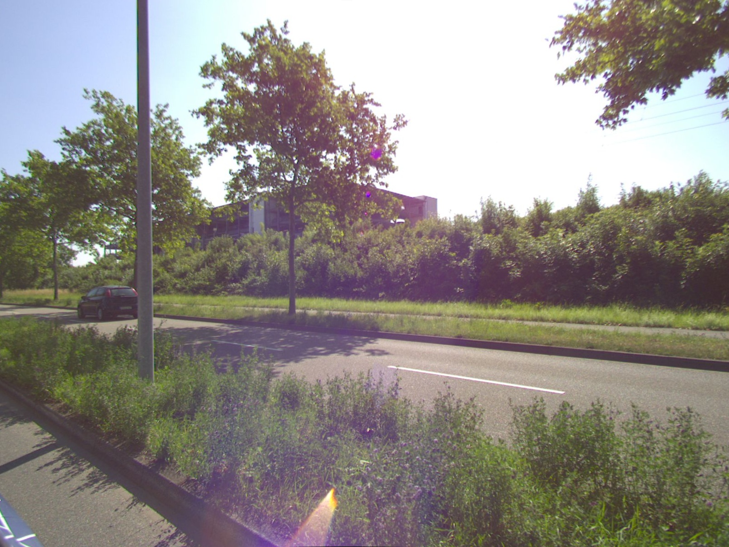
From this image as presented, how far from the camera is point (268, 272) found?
38.0m

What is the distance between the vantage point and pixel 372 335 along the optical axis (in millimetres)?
12187

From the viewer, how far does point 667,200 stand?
69.9ft

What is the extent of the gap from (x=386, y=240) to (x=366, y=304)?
9.80 meters

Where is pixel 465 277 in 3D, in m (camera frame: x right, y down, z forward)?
(5.51, 0.20, 25.10)

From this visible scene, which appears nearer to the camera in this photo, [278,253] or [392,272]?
[392,272]

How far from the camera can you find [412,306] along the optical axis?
76.4ft

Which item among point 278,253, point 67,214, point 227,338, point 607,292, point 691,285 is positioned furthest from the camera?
point 278,253

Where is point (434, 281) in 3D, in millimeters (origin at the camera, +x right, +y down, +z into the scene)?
(3932, 440, 25933)

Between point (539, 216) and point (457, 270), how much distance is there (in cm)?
587

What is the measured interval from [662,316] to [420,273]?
43.3 feet

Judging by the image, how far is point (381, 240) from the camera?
111ft

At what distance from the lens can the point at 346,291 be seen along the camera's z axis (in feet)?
98.1

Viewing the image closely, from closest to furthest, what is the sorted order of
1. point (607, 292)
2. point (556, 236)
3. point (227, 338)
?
point (227, 338) < point (607, 292) < point (556, 236)

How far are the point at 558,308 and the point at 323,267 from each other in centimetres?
1798

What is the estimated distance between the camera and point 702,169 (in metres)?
23.0

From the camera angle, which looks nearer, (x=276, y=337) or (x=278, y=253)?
(x=276, y=337)

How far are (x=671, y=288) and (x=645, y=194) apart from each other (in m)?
9.58

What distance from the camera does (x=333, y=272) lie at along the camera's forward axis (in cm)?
3103

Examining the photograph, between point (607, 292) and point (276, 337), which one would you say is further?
point (607, 292)

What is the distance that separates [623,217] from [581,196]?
5.55m

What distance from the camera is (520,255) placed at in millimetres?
24442

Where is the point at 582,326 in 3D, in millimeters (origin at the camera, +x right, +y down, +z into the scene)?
(6790, 1603, 14478)
